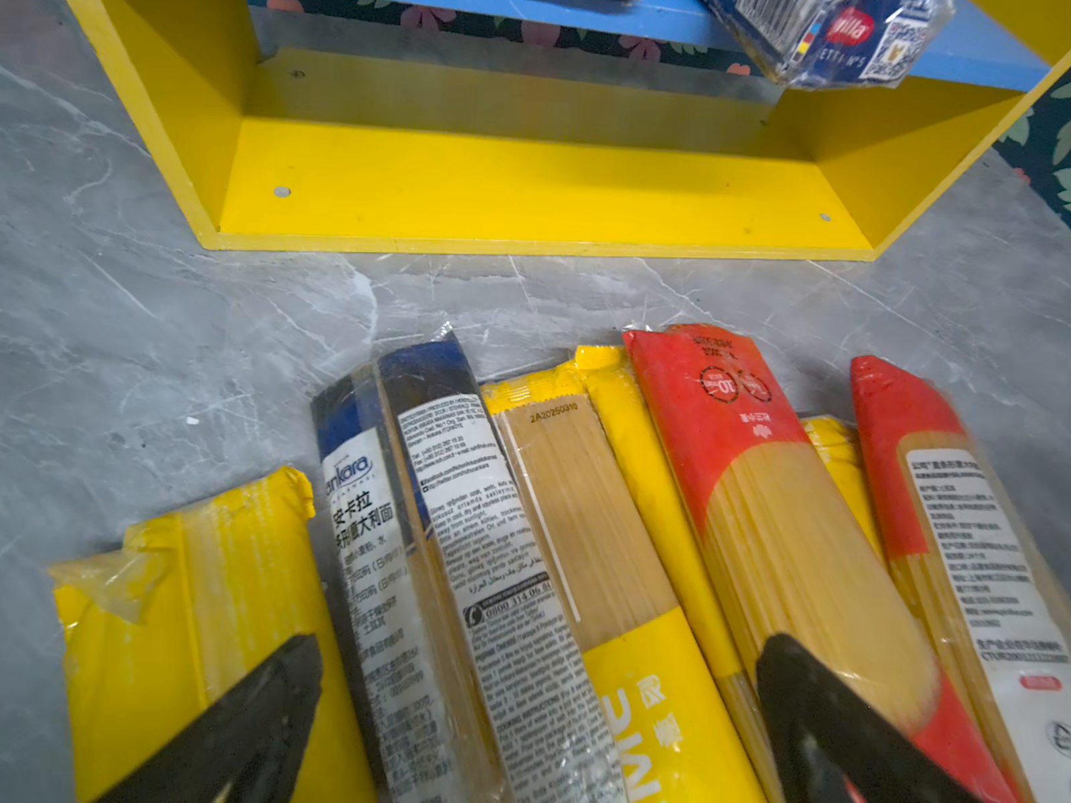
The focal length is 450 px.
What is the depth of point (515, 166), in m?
0.345
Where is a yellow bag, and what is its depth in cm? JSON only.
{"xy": [180, 607], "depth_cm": 16.2}
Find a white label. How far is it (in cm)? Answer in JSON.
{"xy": [1061, 737], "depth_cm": 17.0}
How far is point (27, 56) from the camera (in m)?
0.324
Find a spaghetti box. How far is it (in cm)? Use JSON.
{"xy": [854, 40], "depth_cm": 17.7}
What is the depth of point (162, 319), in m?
0.245
